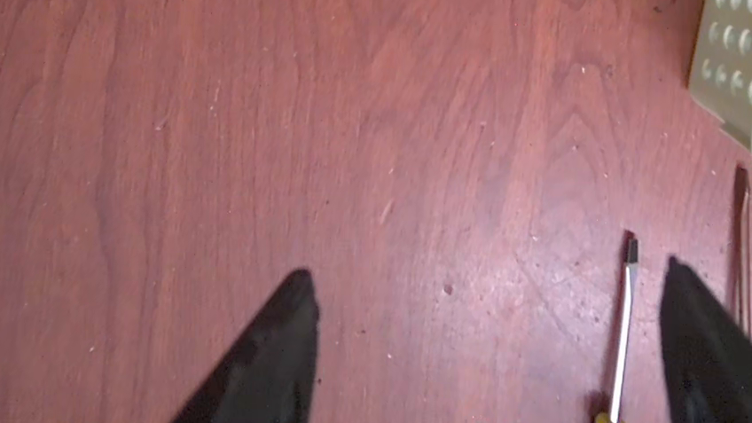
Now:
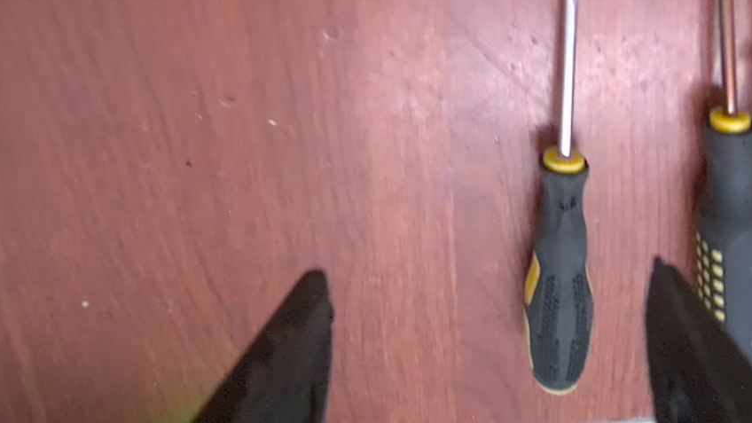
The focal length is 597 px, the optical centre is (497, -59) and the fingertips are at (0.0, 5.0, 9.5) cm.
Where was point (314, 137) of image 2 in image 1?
[418, 373]
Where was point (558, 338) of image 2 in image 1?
out of view
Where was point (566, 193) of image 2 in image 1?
out of view
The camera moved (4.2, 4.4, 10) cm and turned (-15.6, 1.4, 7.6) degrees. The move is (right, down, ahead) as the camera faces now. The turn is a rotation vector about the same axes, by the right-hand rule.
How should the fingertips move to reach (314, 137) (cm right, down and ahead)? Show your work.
In image 1: (418, 373)
Lens distortion: small
Without the rotation = (418, 373) rotated by (15.6, -1.4, -7.6) degrees = (455, 169)
Shift in x = 455 − 314 = 141 px
Pixels from centre = 455 − 497 = -42 px
Depth = (focal length × move right − pixels from centre × move ahead) / shift = (597 × 4.2 − (-42) × 10) / 141 = (2507.4 − (-420)) / 141 = 2927.4 / 141 = 20.8 cm
Right of the camera ≈ -6.4 cm
Down from the camera ≈ 6.4 cm
From the fingertips = (right, down, depth) − fingertips = (-6.4, 6.4, 20.8) − (0.0, 5.0, 9.5) = (-6.4, 1.4, 11.3) cm
Between the fingers? no
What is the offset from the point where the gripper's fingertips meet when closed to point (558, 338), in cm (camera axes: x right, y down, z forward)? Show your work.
In image 1: out of view, so can't triangulate
Depth ≈ 21.7 cm
Right of the camera ≈ 2.2 cm
Down from the camera ≈ 13.5 cm
From the fingertips = (right, down, depth) − fingertips = (2.2, 13.5, 21.7) − (0.0, 5.0, 9.5) = (2.2, 8.5, 12.2) cm
Between the fingers? no
